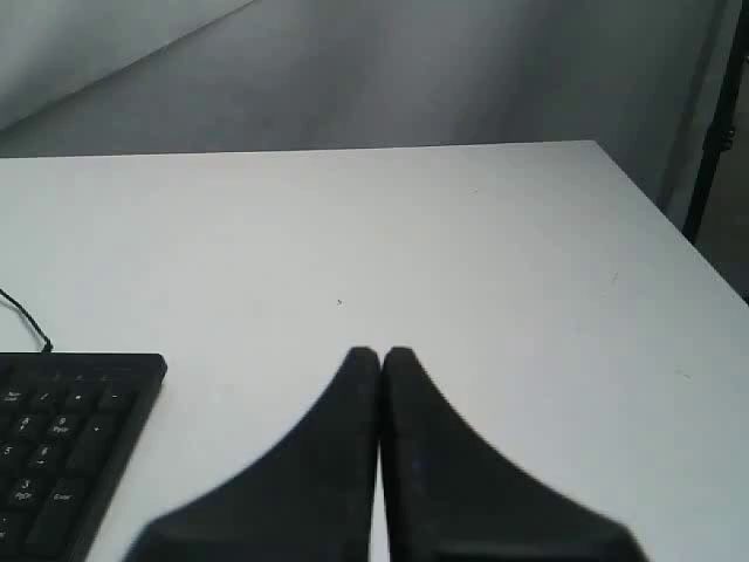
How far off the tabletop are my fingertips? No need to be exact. 7in
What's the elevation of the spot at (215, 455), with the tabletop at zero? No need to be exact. 0in
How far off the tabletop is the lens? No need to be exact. 10in
